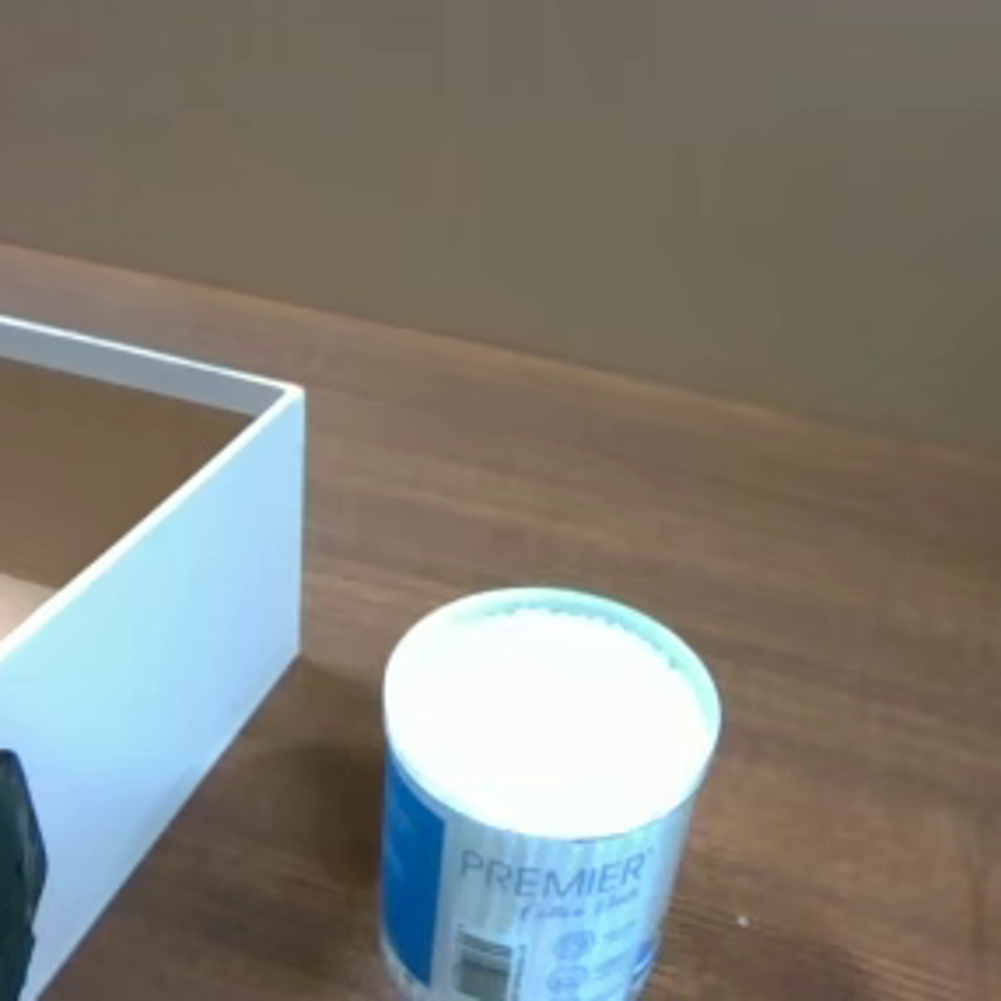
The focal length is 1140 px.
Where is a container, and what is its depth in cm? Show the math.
Location: (533, 831)
Endpoints: (387, 805), (691, 812)
Size in the image = √((691 - 387)² + (812 - 805)²) = 304 px
Physical size ≈ 6.9 cm
Distance = focal length × physical size / size in the image = 1140 × 6.9 / 304 = 25.9 cm
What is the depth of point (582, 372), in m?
0.633
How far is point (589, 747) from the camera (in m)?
0.260
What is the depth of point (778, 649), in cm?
43.0
